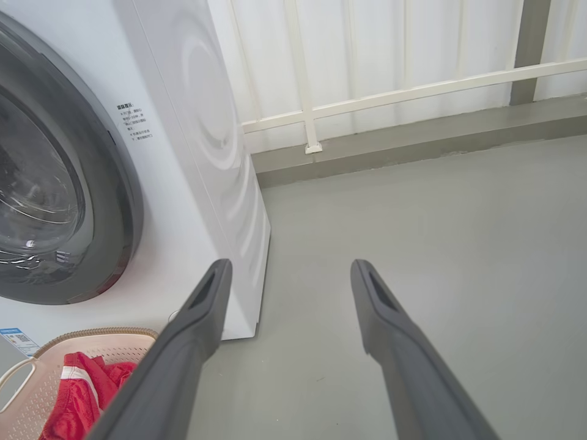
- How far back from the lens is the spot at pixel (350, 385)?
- Roughly 522 millimeters
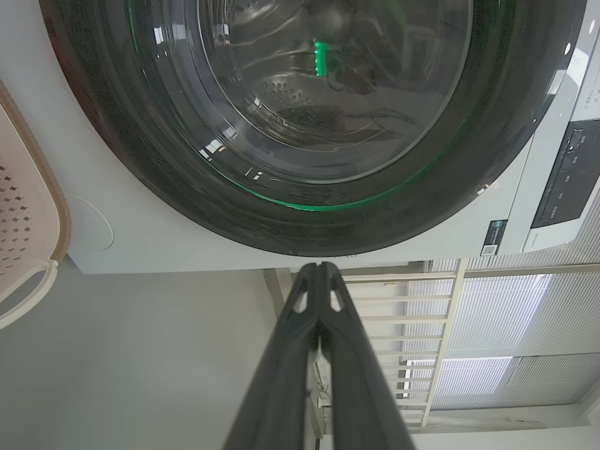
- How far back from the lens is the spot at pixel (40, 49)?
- Roughly 358 millimeters
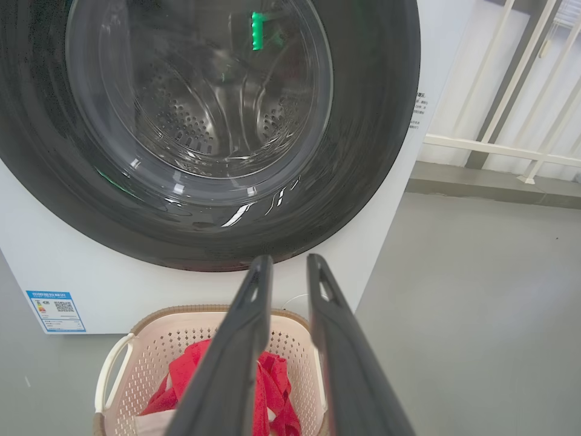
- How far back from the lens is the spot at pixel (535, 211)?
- Roughly 1563 millimeters
